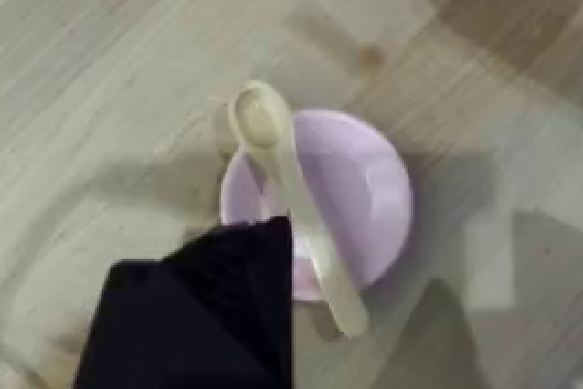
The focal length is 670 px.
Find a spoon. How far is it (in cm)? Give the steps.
Location: (256, 112)
Opposite edges: (244, 87), (368, 319)
Size in the image = sqrt((368 - 244)^2 + (319 - 87)^2) = 263 px
True size: about 10.7 cm
Depth = focal length * true size / size in the image = 670 * 10.7 / 263 = 27.3 cm
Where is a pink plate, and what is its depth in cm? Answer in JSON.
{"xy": [349, 161], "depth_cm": 28.3}
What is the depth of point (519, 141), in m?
0.293
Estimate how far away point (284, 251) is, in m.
0.170
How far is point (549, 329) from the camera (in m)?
0.285
